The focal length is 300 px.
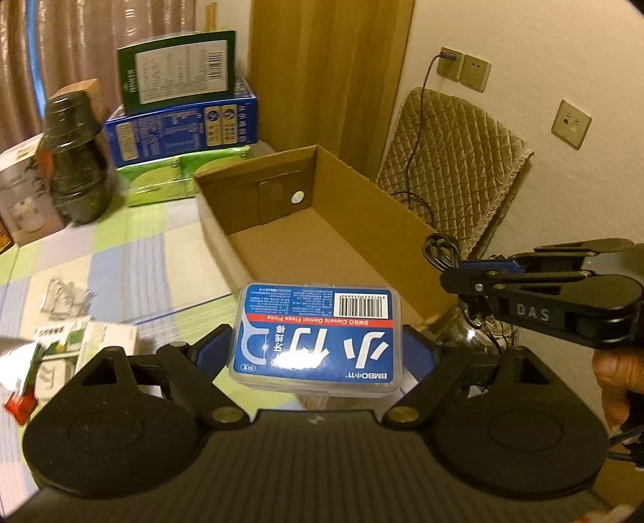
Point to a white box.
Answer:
[105,342]

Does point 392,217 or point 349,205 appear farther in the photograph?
point 349,205

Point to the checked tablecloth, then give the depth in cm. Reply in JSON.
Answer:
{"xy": [153, 250], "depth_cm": 45.2}

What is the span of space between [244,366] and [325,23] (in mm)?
803

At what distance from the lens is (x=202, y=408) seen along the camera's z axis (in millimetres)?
61

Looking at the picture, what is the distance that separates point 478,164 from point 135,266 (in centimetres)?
77.4

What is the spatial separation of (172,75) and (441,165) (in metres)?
0.690

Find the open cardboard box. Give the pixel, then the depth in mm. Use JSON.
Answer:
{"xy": [322, 250], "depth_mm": 491}

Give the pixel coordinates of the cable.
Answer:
[441,252]

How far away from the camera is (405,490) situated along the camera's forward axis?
0.126ft

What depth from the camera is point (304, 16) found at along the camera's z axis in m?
0.564

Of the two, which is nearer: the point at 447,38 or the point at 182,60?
the point at 182,60

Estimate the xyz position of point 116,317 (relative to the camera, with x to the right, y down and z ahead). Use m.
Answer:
(-0.285, 0.086, 0.355)

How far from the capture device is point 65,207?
416mm

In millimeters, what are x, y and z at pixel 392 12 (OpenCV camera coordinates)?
(222, -716, 646)

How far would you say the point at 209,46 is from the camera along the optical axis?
0.375 metres

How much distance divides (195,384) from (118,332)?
307 millimetres

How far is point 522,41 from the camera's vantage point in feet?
1.471

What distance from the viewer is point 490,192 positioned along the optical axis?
0.639 m

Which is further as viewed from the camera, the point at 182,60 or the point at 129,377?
the point at 182,60

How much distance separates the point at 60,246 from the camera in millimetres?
426
